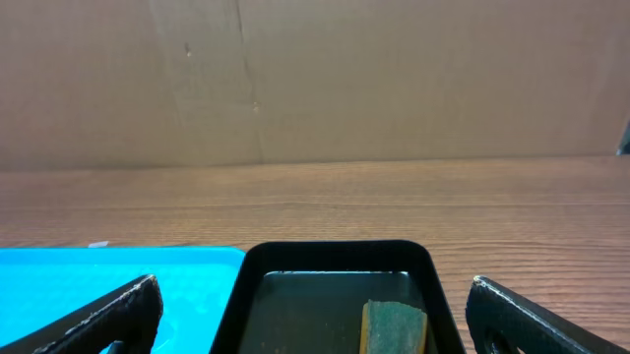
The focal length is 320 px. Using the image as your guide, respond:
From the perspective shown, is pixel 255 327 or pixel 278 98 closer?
pixel 255 327

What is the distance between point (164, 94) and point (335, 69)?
1.060 feet

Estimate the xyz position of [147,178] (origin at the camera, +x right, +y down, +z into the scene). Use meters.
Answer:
(-0.326, 0.005, 0.628)

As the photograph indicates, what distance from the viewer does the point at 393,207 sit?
47.0 cm

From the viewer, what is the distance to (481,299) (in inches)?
3.43

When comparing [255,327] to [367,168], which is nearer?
[255,327]

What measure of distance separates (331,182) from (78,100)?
0.522m

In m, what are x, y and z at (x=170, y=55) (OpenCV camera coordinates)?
(-0.252, -0.214, 0.565)

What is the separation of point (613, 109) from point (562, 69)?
0.410 ft

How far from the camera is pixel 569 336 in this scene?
6.0cm

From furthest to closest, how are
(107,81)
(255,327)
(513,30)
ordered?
1. (107,81)
2. (513,30)
3. (255,327)

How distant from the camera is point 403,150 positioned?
619 mm

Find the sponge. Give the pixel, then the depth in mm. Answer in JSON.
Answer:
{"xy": [395, 329], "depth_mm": 252}

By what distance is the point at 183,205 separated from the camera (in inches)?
20.60

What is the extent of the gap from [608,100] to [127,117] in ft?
2.885

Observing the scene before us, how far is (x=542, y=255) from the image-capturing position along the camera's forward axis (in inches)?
14.18

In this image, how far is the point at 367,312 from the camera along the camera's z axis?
276mm

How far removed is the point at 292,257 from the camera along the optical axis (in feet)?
1.147
